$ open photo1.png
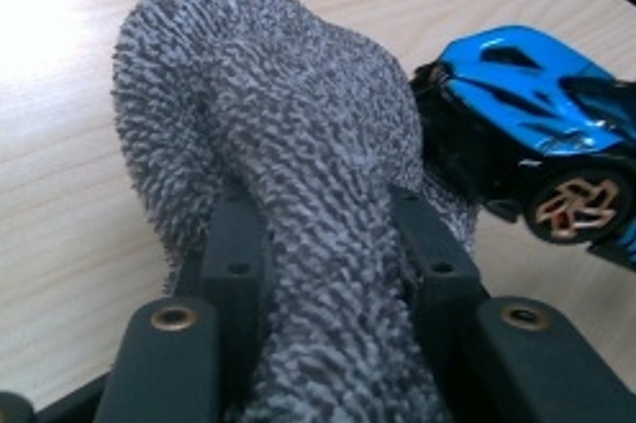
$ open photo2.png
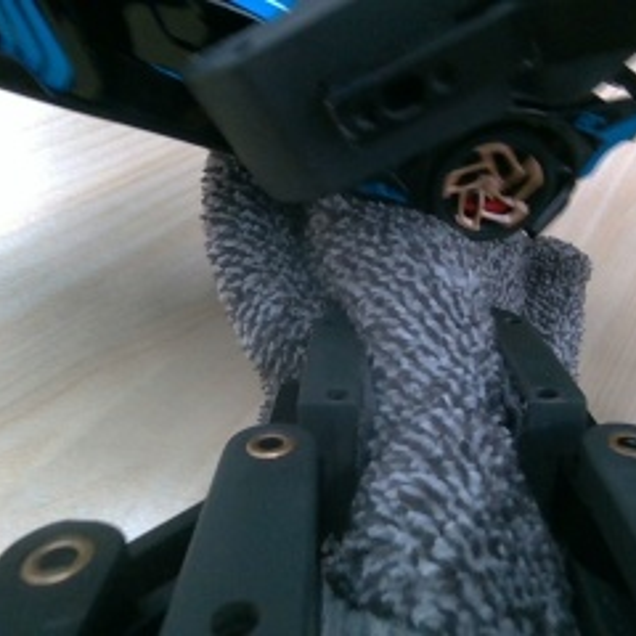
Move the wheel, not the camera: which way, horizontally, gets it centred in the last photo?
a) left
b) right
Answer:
a)
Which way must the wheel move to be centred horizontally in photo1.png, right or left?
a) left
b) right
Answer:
a)
